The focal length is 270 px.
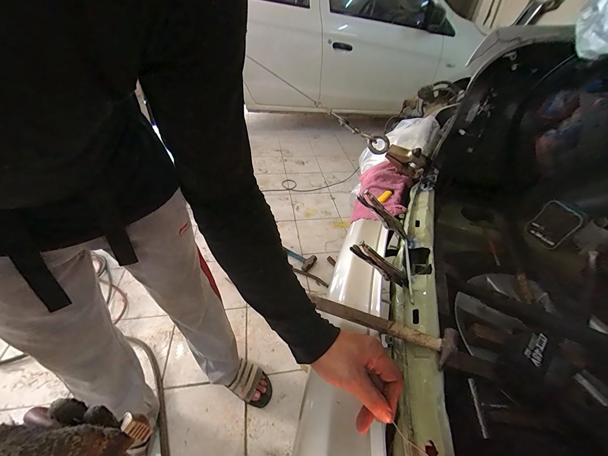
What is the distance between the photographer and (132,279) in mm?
1297

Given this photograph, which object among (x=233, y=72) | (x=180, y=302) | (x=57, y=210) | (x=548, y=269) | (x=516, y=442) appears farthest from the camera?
(x=548, y=269)

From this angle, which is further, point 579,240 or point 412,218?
point 579,240

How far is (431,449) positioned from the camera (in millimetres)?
323

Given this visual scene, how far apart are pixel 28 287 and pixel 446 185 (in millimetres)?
1269

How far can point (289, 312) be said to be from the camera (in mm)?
340

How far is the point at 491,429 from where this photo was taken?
0.506 m

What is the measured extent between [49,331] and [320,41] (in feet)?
8.992

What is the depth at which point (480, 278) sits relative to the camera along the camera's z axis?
0.821 metres

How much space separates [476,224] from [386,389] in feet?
2.974

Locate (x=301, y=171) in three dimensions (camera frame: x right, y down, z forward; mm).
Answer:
(-19, -486, 2298)

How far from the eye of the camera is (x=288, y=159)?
241.9 cm

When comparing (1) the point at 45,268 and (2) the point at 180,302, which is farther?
(2) the point at 180,302

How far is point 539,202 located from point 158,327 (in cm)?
155.3

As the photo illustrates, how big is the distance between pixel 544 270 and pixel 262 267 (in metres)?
1.016

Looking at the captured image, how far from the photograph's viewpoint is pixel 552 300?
77.1cm

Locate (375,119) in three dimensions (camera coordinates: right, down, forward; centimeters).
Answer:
(70.4, -107.2, 262.6)

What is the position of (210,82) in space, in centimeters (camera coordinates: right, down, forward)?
(-9.9, -15.3, 28.1)

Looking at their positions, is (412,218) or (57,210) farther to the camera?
(412,218)

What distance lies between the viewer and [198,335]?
79.1 centimetres

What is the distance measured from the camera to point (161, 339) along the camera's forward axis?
1104 millimetres

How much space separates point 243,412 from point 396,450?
2.532 feet

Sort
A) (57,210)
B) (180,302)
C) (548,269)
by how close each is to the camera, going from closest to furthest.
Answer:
(57,210) < (180,302) < (548,269)
